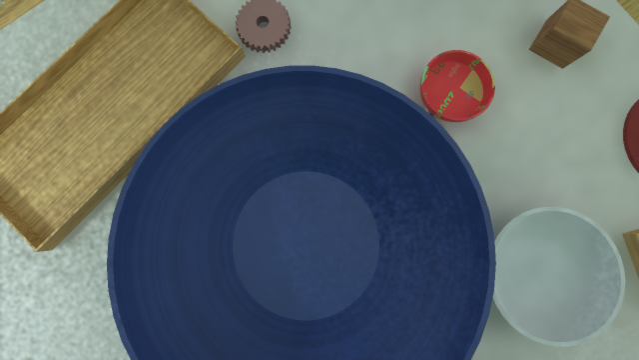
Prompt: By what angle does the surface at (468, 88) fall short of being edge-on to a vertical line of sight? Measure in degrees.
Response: 90 deg.

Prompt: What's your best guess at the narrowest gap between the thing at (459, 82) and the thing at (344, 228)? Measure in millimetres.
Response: 53 mm.

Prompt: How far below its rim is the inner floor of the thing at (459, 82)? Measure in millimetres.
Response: 12 mm.

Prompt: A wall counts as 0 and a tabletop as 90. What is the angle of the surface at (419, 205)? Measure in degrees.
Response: 40 deg.

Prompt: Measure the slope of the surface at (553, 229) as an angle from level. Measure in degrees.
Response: 45 deg.

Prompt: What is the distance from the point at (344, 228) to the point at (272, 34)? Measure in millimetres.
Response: 170 mm.

